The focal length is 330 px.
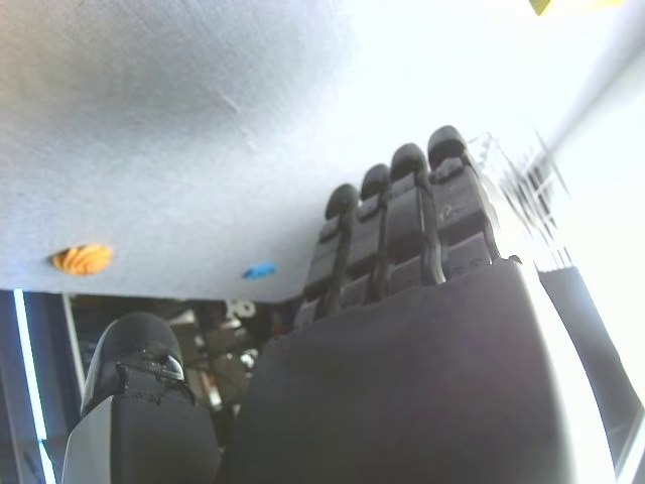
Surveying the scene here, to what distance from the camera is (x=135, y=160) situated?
205mm

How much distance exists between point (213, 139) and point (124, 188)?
0.07m

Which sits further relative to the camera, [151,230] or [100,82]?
[151,230]

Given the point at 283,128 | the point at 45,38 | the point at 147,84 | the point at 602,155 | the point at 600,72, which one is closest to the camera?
the point at 45,38

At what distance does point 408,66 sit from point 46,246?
0.989 feet

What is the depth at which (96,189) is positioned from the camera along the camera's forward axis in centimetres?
21.6

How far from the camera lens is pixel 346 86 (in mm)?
216

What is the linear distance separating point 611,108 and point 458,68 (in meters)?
0.29

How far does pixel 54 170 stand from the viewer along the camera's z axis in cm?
18.6

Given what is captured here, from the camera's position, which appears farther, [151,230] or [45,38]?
[151,230]

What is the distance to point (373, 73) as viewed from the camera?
216mm

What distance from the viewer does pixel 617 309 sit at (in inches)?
21.30

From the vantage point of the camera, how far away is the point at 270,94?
0.20 m

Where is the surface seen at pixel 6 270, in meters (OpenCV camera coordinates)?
(-0.274, 0.011, 0.262)

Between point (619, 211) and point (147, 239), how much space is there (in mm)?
585

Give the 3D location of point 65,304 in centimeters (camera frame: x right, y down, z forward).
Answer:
(-48.8, 8.2, 57.1)

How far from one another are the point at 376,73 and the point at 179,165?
0.15 m

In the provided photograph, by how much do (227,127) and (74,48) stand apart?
8.7 centimetres

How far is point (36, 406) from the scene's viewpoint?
0.45 m

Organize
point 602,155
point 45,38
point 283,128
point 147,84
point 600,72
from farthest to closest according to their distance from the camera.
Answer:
1. point 602,155
2. point 600,72
3. point 283,128
4. point 147,84
5. point 45,38

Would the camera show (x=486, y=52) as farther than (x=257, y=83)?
Yes

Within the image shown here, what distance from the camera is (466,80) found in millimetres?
263

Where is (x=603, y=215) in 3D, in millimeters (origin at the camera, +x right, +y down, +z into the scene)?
(381, -62, 486)
